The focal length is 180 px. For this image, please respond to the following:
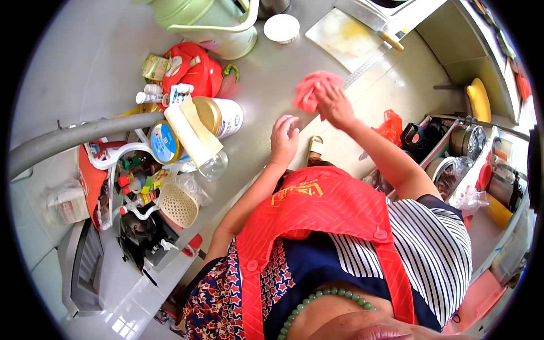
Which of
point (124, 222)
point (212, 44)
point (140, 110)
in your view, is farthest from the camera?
point (124, 222)

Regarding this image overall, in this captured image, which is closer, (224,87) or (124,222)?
(224,87)

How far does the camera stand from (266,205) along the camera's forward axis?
0.304 metres

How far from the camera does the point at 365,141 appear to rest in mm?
398

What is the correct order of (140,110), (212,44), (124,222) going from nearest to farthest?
1. (212,44)
2. (140,110)
3. (124,222)

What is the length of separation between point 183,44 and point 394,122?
4.724ft

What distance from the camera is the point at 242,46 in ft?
1.384

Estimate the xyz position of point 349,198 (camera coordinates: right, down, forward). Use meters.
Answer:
(0.108, 0.043, 0.238)

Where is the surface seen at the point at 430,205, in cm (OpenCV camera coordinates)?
(22.4, 5.3, 17.6)

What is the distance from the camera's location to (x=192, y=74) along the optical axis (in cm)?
39.9

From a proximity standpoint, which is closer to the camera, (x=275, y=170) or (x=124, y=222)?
(x=275, y=170)

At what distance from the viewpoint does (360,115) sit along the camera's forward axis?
1269 mm

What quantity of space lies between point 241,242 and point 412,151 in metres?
1.369

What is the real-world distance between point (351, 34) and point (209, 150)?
550mm

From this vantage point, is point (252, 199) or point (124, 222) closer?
point (252, 199)

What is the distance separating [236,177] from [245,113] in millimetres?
251

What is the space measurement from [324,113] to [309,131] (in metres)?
0.837

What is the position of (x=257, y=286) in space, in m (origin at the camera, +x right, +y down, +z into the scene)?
(-0.023, 0.140, 0.173)

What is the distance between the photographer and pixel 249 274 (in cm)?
19.0

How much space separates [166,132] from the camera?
413mm

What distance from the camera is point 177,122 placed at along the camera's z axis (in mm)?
382

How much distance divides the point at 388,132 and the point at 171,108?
138.7 cm

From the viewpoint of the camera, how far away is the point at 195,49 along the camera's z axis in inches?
14.71
